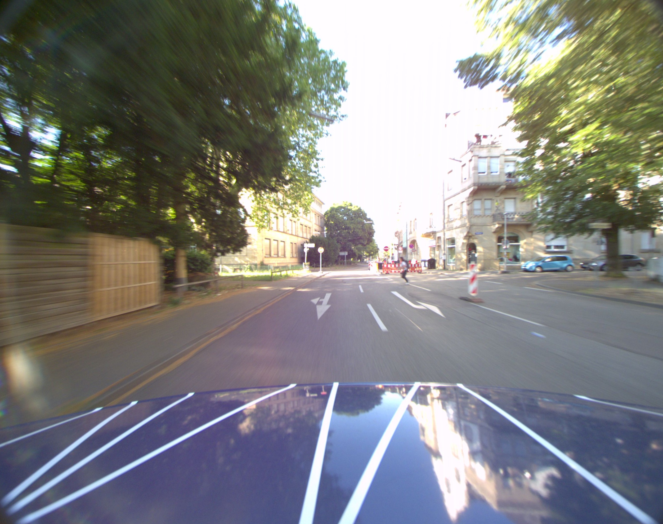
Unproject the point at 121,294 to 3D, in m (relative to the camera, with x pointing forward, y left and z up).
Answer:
(5.57, 4.76, -0.73)

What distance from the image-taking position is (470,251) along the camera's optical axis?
29022 millimetres

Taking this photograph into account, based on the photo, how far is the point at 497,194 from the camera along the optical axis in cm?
2365

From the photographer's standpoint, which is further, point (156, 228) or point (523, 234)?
point (523, 234)

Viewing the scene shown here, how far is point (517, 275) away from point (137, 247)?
1007 inches

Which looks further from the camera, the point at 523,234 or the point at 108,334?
the point at 523,234

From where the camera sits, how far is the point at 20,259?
3.82 m

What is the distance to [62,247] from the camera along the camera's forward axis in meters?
4.22

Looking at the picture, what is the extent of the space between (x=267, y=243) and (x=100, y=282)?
29.6 metres

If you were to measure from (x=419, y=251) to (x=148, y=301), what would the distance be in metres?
36.0

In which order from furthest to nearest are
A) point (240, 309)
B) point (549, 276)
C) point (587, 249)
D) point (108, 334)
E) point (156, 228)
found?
point (587, 249) → point (549, 276) → point (240, 309) → point (156, 228) → point (108, 334)

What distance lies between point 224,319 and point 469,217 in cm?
2513

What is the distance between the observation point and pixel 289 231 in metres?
41.5

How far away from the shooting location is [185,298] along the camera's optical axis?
8716mm

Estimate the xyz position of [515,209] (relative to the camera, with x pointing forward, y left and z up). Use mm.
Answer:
(23891, -18636, 5270)

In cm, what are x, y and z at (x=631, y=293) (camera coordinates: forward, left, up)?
(891, -1142, -120)

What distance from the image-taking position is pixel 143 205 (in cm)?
643

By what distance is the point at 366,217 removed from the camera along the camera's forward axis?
63004mm

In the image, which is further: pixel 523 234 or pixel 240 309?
pixel 523 234

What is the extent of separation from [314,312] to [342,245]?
52.0 m

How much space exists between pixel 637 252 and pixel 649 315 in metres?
26.1

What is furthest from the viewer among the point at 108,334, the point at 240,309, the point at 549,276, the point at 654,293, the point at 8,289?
the point at 549,276

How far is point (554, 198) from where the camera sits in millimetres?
15101
